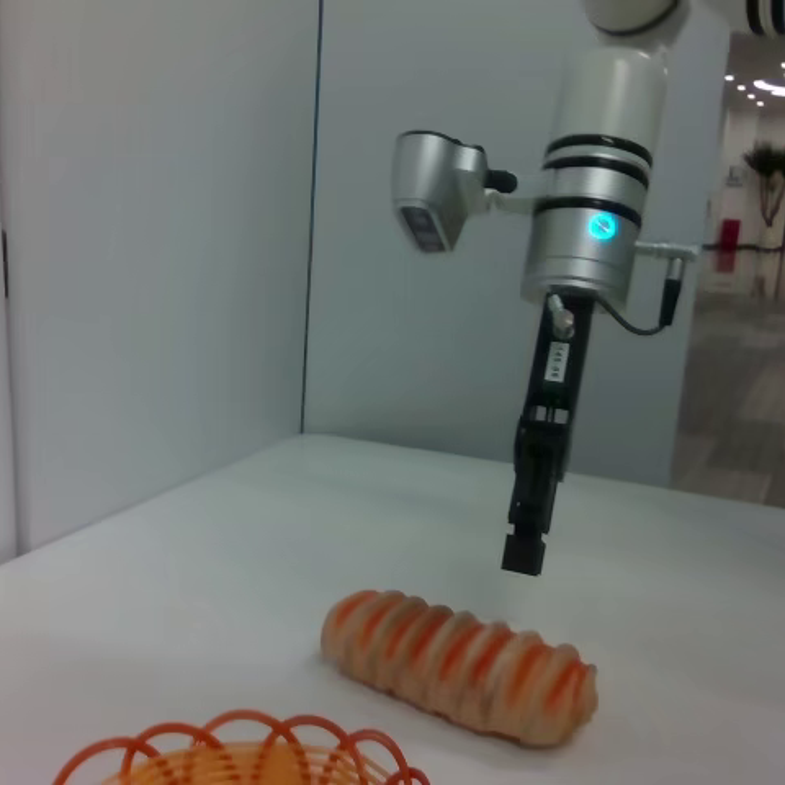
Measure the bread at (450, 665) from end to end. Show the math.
Real span ~ 13.3 cm
Endpoints: (324, 628), (594, 708)
Apparent span = sqrt((594 - 324)**2 + (708 - 628)**2) = 282 px
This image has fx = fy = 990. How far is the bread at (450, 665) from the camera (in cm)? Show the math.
Depth = focal length * real span / apparent span = 990 * 13.3 / 282 = 46.7 cm
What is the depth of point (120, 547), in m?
0.678
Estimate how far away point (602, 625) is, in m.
0.577
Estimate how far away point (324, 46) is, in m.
0.944
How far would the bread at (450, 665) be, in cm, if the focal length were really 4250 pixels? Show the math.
Depth = focal length * real span / apparent span = 4250 * 13.3 / 282 = 200.4 cm
